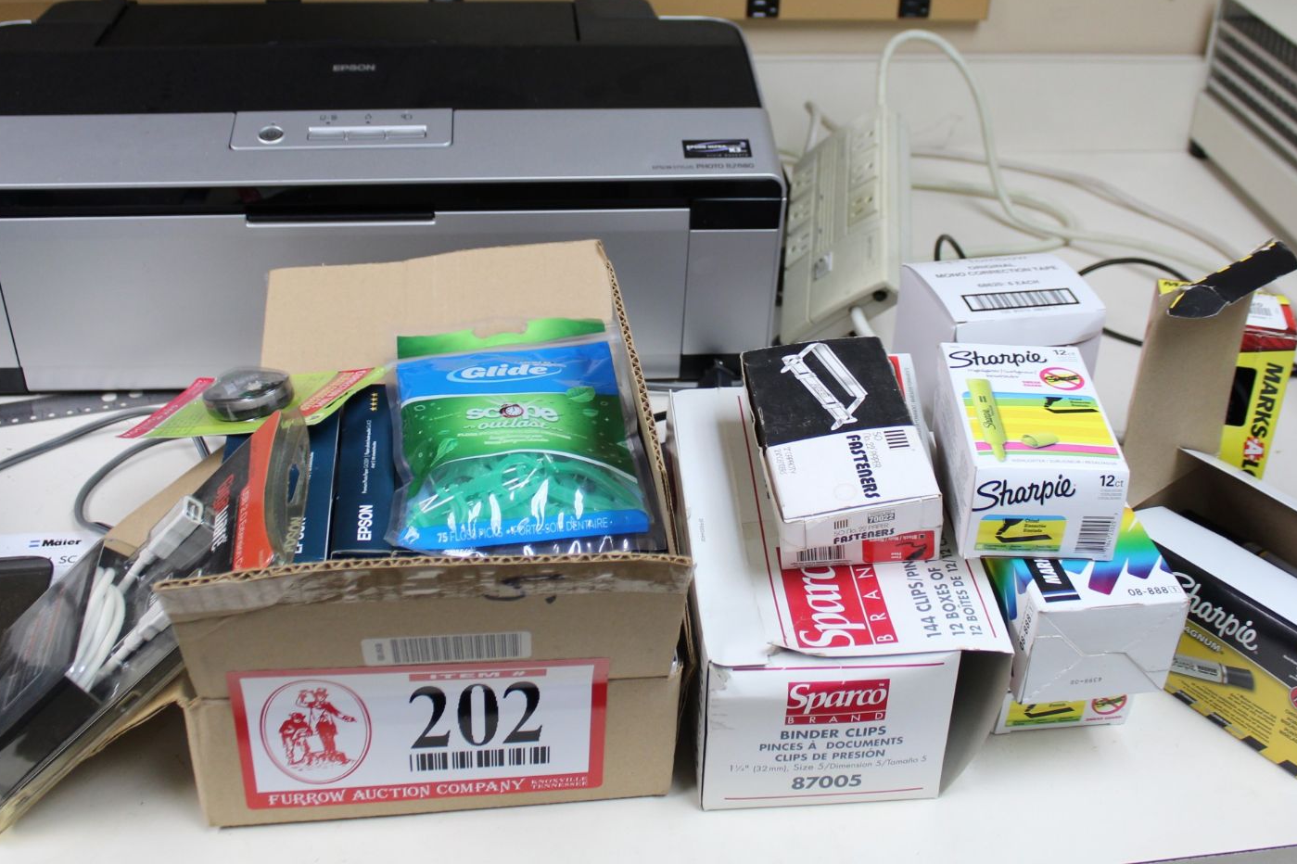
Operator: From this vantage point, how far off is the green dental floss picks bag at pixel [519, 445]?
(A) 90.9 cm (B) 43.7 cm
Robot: (A) 90.9 cm
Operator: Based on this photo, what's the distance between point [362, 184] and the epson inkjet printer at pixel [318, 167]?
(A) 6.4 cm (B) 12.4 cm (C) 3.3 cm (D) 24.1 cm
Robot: (C) 3.3 cm
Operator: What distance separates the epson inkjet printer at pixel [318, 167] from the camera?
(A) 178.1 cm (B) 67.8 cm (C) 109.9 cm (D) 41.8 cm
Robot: (C) 109.9 cm
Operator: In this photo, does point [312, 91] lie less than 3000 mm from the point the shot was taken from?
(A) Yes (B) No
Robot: (A) Yes
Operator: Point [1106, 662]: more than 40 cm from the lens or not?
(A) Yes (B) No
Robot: (A) Yes
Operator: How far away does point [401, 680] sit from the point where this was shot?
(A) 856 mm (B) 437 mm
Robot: (A) 856 mm
